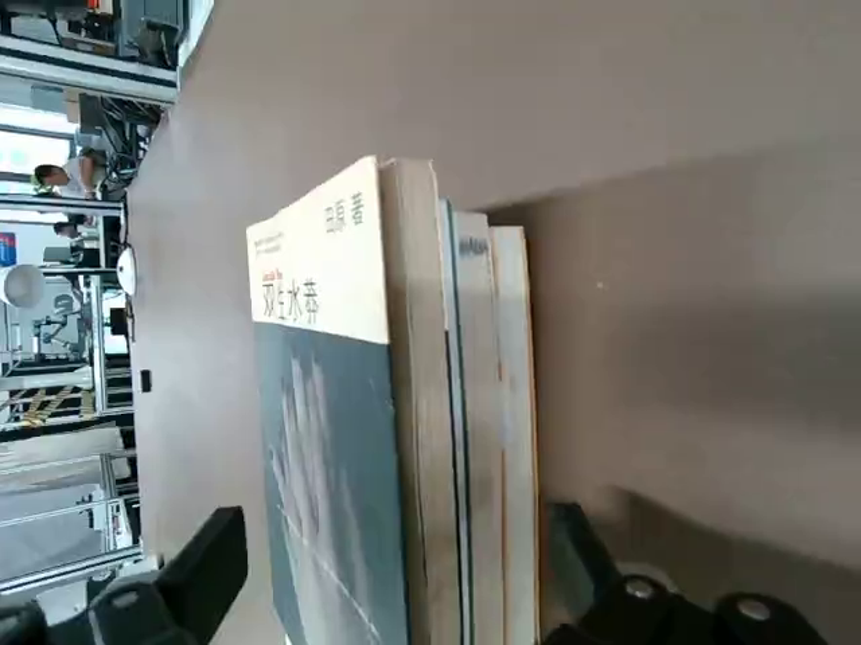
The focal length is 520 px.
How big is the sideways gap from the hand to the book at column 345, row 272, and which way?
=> 18 millimeters to the left
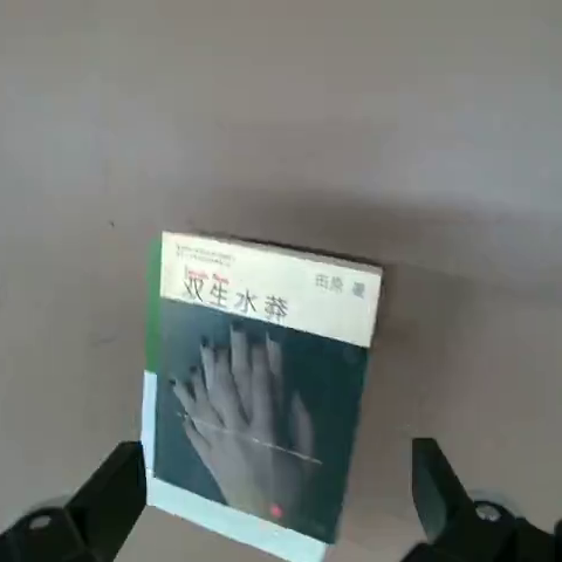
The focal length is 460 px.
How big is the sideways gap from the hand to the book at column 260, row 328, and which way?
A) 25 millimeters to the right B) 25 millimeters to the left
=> B
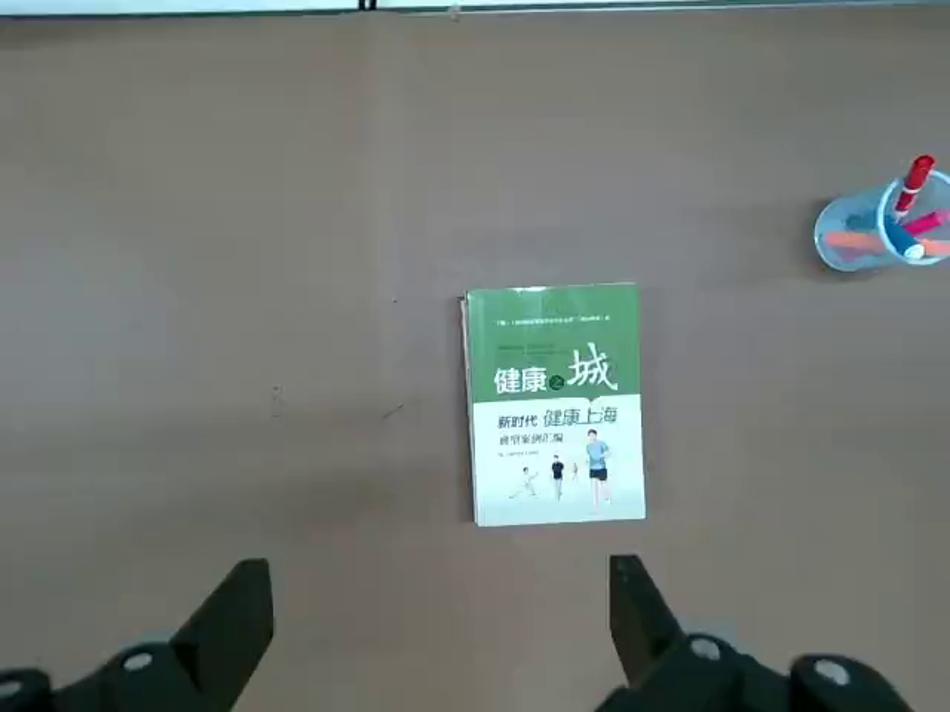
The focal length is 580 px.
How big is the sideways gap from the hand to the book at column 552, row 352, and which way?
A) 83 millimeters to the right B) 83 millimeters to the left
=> A
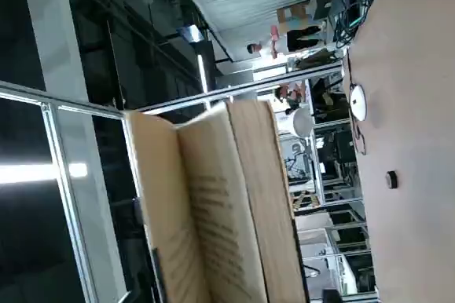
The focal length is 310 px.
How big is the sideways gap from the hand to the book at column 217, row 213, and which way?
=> 11 millimeters to the left
